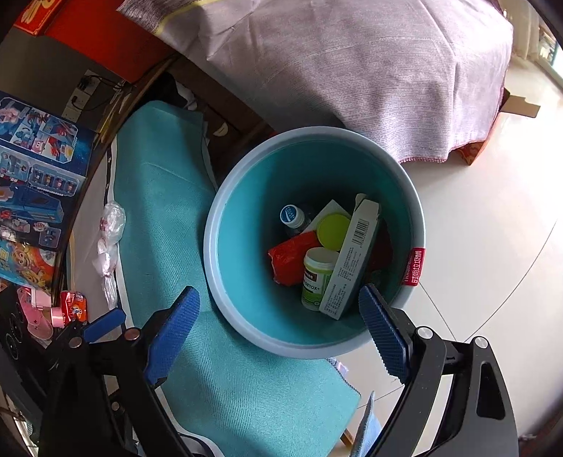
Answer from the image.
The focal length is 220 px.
the camera and the teal bin at (225, 249) more than 18 cm apart? True or false?
Answer:
true
Distance between the lilac cover at (356, 67) and the small red packet at (291, 261) please
Answer:
They're about 26.8 cm apart.
Is it the lilac cover at (356, 67) or the white box at (350, 263) that's farther from the camera?
Answer:
The white box is deeper.
Can you tell me which is farther away, the spot at pixel (221, 171) or the green Swisse bottle at (316, 278)?
Answer:
The spot at pixel (221, 171) is further.
Work out how far the spot at pixel (308, 109) is from the teal bin at (225, 249).
Answer:
Close to 19.4 cm.
What depth would a depth sensor at the camera report for the spot at pixel (95, 173)?
Answer:
Approximately 41.6 cm.
